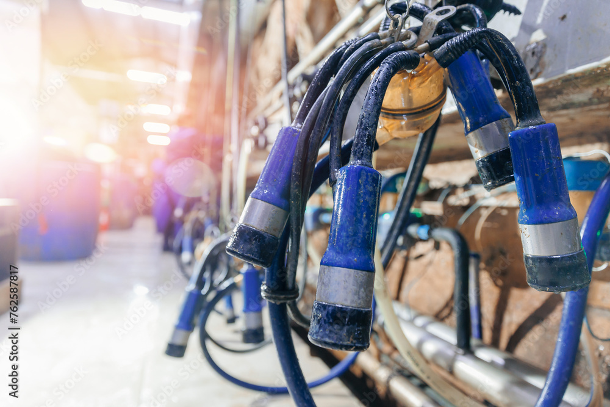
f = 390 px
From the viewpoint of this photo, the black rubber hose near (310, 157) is 0.364 m away.
